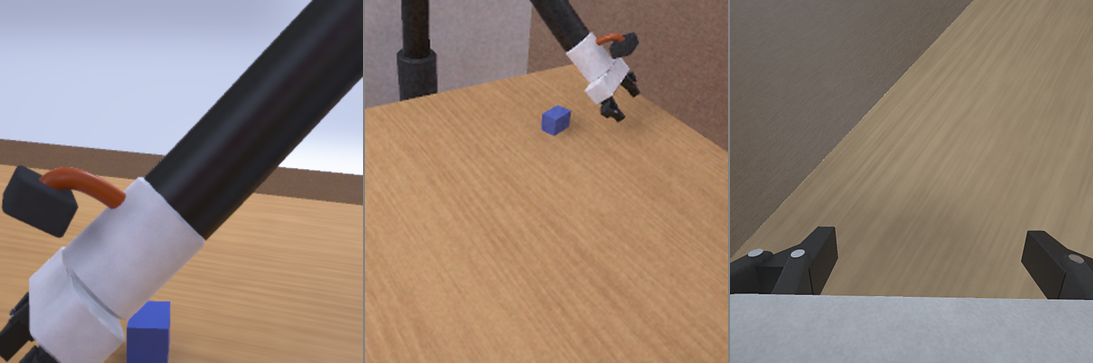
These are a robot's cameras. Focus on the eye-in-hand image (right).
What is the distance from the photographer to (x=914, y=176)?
17.6 centimetres

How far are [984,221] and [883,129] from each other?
0.114 m

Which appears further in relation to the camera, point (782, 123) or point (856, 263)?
point (782, 123)

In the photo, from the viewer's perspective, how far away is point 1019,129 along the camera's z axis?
188 millimetres

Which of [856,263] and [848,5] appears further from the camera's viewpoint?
[848,5]

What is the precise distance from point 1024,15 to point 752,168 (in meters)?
1.581

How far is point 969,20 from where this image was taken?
0.272m

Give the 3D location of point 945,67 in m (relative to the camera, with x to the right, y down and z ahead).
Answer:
(0.036, -0.117, 0.234)

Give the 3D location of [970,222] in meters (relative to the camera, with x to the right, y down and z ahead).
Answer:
(0.040, 0.028, 0.154)

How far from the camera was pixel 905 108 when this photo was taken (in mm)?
212

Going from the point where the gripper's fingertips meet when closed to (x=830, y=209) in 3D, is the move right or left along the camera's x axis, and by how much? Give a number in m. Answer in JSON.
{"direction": "left", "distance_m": 0.069}

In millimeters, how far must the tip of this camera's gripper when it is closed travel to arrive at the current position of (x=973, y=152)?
99

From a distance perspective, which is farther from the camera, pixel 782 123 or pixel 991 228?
pixel 782 123

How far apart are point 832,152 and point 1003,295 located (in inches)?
6.44

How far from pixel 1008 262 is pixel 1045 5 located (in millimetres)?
309

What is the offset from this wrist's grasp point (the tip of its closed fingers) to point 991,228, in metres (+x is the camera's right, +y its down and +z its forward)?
(0.044, 0.001, 0.043)

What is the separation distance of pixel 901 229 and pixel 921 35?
85.36 inches

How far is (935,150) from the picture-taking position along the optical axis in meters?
0.185

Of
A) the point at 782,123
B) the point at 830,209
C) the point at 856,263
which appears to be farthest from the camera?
the point at 782,123

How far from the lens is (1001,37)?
9.88 inches

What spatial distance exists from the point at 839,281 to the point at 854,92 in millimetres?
1699

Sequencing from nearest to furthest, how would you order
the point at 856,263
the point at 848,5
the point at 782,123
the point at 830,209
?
the point at 856,263
the point at 830,209
the point at 782,123
the point at 848,5

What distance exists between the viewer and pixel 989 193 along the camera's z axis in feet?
0.536

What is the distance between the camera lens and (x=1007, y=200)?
0.523 feet

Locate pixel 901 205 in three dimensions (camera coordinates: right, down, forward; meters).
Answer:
(-0.007, 0.018, 0.165)

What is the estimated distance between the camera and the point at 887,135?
7.79 inches

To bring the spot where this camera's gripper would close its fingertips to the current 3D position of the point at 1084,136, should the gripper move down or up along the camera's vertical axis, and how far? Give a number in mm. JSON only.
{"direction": "up", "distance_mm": 66}
